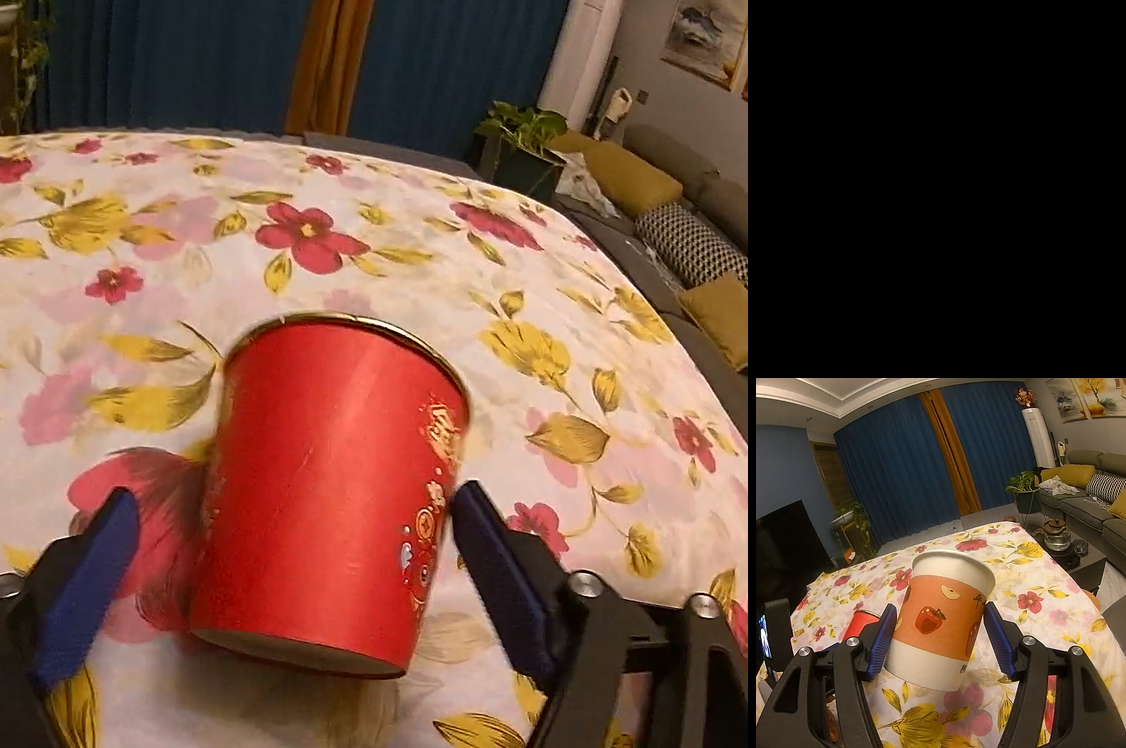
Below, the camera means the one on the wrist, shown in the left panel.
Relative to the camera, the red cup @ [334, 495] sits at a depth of 9.5 centimeters.
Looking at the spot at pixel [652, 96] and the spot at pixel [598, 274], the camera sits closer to the spot at pixel [598, 274].
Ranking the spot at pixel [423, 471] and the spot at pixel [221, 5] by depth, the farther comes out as the spot at pixel [221, 5].
